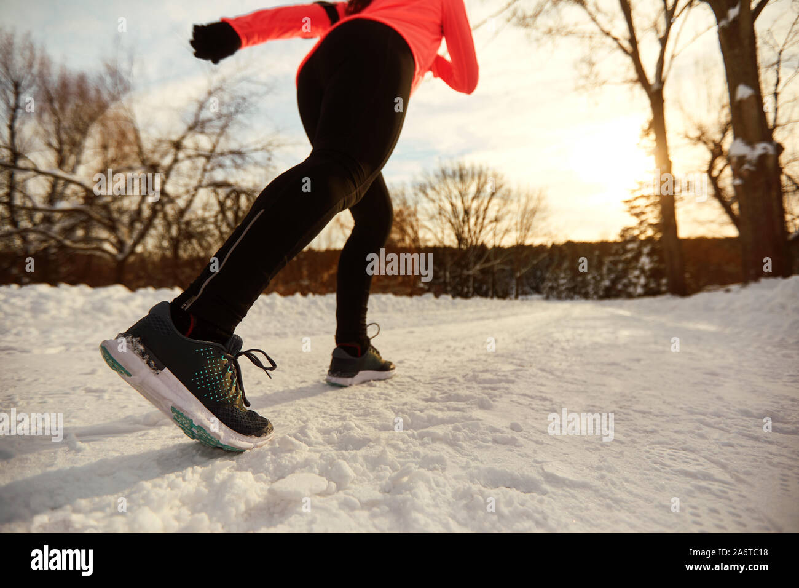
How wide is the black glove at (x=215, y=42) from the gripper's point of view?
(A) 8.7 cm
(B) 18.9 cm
(A) 8.7 cm
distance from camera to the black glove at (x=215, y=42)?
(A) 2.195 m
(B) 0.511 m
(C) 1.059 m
(C) 1.059 m
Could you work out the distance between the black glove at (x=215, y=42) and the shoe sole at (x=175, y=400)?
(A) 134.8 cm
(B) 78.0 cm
(B) 78.0 cm
